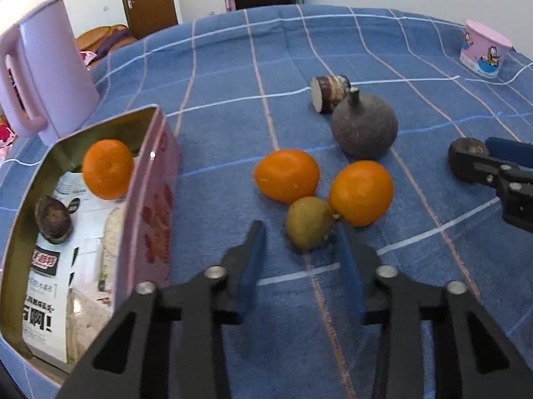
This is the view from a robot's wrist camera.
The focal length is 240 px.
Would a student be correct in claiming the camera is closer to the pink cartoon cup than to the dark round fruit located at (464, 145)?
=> no
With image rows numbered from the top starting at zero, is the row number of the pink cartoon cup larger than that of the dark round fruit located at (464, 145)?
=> no
